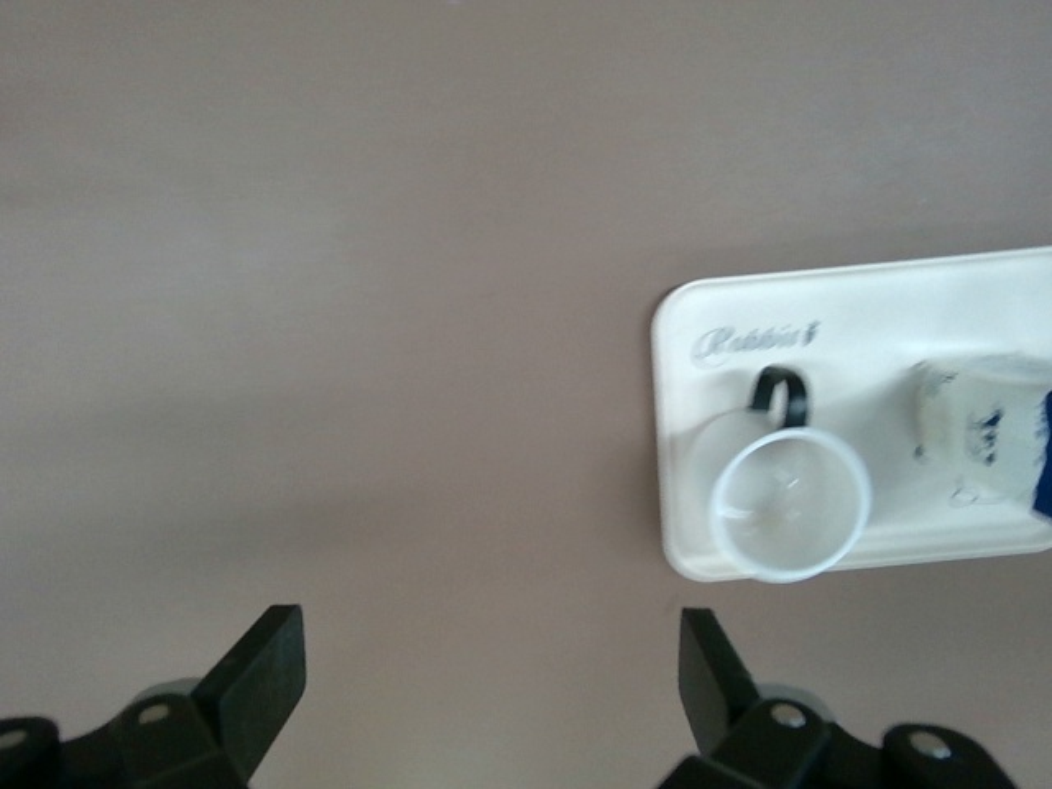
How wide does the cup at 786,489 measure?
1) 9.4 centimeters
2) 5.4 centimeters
1
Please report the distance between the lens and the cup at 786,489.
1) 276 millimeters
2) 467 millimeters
2
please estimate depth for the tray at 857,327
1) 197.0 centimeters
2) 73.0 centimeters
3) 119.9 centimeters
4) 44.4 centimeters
4
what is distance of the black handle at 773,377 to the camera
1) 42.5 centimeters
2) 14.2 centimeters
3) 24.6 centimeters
1
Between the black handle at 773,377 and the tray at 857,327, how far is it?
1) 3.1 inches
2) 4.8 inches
1
